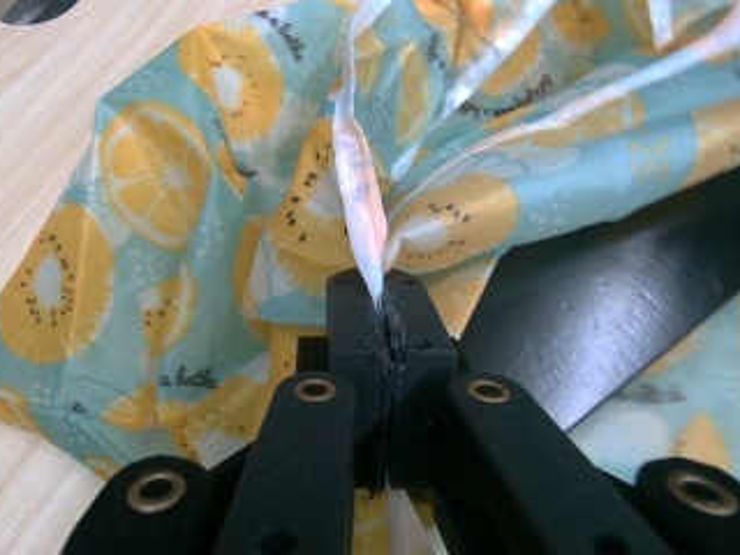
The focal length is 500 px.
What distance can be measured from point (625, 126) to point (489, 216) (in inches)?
2.07

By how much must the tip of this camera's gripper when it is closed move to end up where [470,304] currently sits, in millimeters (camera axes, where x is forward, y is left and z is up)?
(10, -24, 1)

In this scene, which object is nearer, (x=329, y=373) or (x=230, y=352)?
(x=329, y=373)

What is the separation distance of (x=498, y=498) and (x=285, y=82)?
0.514 ft

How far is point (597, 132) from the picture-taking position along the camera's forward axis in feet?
0.427

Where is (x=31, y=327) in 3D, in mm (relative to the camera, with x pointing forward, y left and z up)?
(144, 104, -15)

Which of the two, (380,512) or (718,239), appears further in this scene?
(718,239)

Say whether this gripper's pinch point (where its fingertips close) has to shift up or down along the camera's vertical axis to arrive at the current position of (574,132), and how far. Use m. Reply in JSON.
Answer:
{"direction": "up", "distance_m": 0.044}

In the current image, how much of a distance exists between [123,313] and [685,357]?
0.531 feet

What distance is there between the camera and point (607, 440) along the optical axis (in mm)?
116

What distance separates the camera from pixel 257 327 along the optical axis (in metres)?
0.158

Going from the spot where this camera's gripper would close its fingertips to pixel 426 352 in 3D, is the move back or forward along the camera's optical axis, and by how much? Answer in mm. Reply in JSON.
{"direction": "back", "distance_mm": 36}

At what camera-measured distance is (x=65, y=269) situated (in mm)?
144

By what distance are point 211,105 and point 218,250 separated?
0.050 metres

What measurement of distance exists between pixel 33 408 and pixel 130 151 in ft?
0.273

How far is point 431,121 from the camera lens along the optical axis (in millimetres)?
183

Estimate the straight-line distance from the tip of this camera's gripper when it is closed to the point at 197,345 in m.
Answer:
0.067

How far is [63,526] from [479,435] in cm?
14.5

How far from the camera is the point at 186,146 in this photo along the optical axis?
0.156 m

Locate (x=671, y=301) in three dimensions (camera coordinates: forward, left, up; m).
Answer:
(0.148, -0.084, -0.007)

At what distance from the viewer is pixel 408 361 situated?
0.078 m

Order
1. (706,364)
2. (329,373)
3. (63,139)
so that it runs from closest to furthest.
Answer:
(329,373) < (706,364) < (63,139)

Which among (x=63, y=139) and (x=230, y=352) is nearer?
(x=230, y=352)

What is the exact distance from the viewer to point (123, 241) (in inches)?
5.82

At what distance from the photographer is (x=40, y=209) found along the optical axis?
18.5cm

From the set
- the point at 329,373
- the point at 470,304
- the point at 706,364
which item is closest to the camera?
the point at 329,373

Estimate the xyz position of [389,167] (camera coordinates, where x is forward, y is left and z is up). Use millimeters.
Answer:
(173, -6, 38)
